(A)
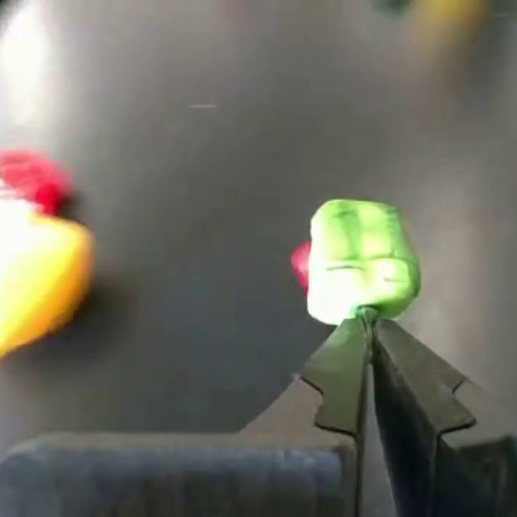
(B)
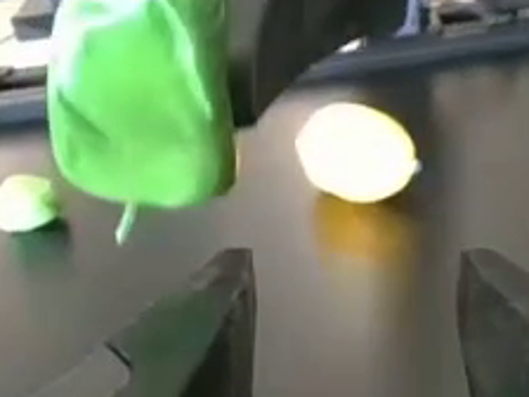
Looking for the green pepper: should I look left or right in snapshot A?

right

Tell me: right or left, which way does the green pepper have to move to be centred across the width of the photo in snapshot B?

right

